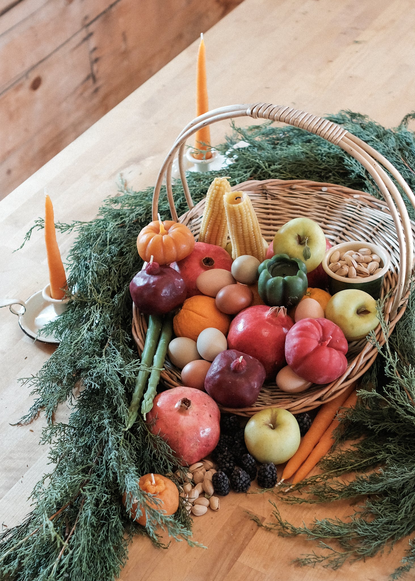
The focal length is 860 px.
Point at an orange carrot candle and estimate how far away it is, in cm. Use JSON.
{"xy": [202, 105], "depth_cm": 115.9}
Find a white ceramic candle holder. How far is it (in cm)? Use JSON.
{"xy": [206, 163], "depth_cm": 119.5}
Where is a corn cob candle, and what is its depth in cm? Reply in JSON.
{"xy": [215, 214], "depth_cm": 102.8}
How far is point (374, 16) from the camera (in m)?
1.486
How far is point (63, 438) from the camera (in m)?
0.905
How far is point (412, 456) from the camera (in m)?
0.875
